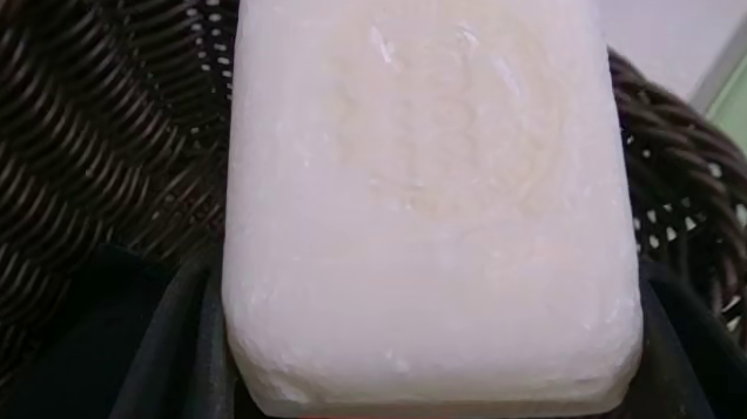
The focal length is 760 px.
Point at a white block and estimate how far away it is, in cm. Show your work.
Location: (432, 264)
Edge pixels: (230, 157), (620, 157)
Apparent span = 620 - 230 = 390 px
Real span ≈ 6.0 cm
Distance from the camera = focal length × real span / apparent span = 760 × 6.0 / 390 = 11.7 cm
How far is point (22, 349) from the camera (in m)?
0.246
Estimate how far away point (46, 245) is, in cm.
23.5
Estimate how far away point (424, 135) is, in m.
0.115
